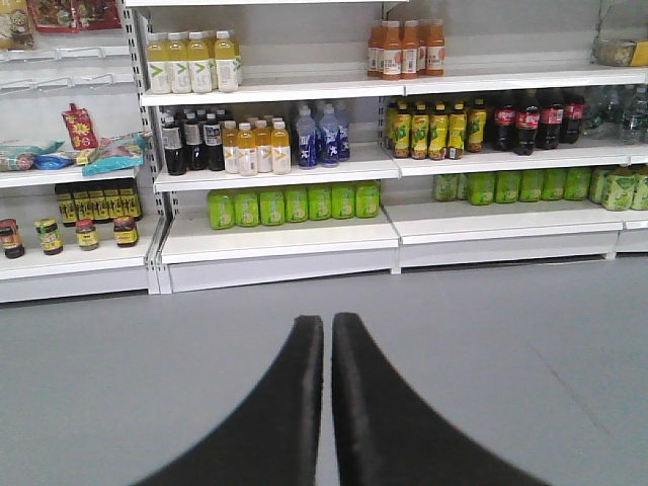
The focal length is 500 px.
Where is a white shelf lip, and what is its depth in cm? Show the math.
Location: (192, 242)
Edge pixels: (166, 240), (392, 227)
Span in pixels = √((392 − 166)² + (240 − 227)²) = 226 px
Actual span ≈ 88.1 cm
Depth = focal length × actual span / span in pixels = 500 × 88.1 / 226 = 194.9 cm
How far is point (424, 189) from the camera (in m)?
2.206
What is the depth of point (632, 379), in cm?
144.4
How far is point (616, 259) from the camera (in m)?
2.037
